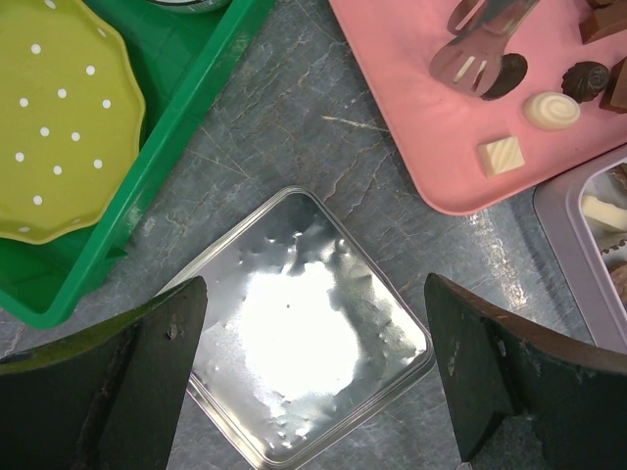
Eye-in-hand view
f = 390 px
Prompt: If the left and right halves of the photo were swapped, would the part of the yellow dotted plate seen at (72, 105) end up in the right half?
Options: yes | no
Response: yes

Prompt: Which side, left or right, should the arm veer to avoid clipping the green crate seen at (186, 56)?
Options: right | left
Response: right

